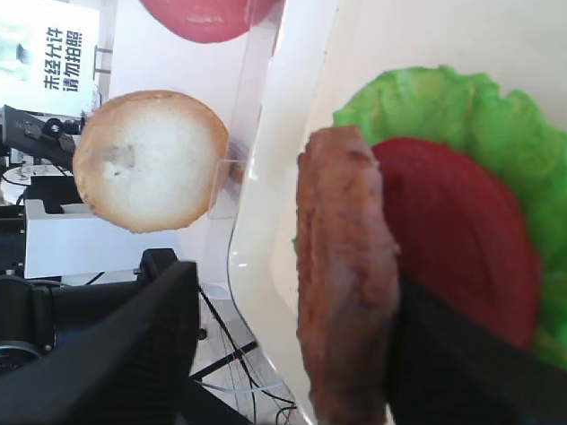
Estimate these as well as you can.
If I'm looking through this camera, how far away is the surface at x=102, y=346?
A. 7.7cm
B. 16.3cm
A. 7.7cm
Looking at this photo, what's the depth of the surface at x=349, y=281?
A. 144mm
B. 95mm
B. 95mm
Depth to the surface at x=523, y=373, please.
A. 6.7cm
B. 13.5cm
A. 6.7cm
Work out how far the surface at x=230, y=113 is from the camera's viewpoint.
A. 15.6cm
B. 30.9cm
B. 30.9cm
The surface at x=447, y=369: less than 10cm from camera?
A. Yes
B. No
A. Yes
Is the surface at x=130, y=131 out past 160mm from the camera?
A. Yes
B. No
A. Yes
